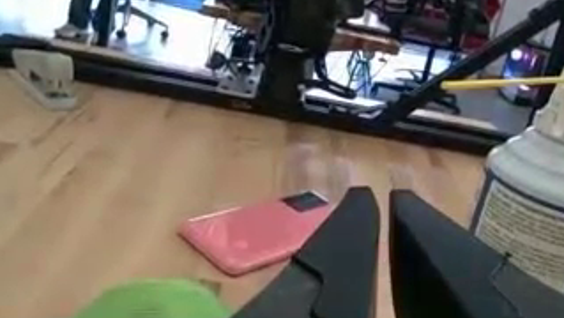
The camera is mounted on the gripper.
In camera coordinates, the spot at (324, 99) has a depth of 75.0 centimeters.
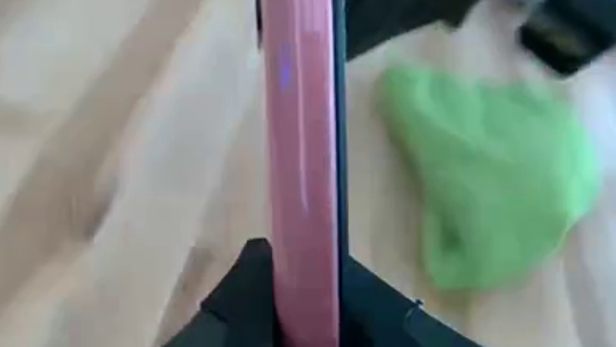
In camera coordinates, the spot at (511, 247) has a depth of 28.7 centimeters.
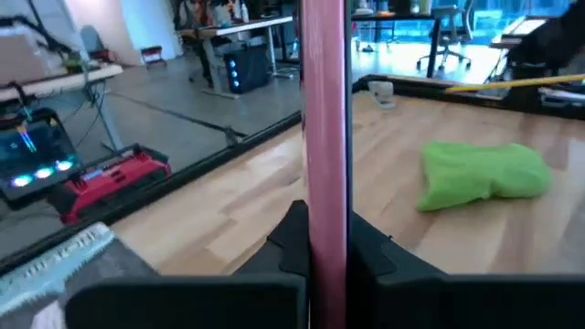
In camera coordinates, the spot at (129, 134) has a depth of 257.1 centimeters.
